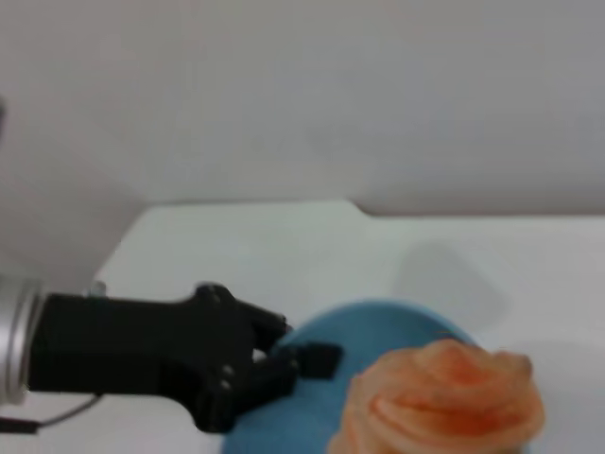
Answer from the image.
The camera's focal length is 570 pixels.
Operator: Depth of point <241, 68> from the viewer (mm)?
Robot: 472 mm
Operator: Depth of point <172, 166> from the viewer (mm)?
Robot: 660 mm
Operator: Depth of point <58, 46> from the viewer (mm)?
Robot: 548 mm
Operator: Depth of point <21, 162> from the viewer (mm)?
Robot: 791 mm
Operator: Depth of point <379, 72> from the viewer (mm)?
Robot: 417 mm
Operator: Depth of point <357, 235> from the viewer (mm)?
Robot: 511 mm
